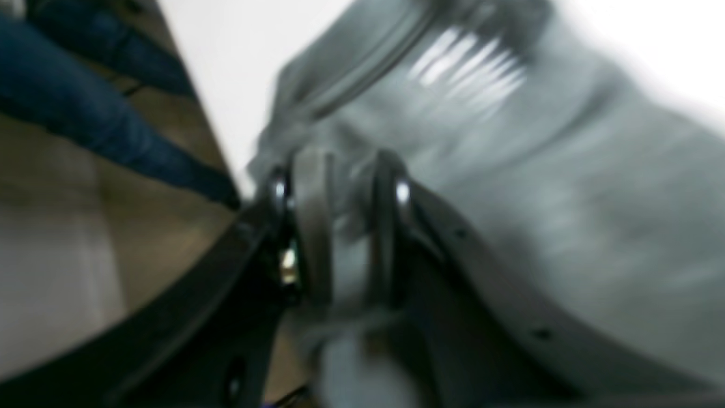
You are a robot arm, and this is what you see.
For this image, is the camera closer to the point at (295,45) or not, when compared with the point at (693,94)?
No

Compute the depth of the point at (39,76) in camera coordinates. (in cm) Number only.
62.4

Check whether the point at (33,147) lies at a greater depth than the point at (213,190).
Yes

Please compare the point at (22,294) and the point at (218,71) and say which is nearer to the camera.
point at (218,71)

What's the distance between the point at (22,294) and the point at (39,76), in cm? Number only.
80.7

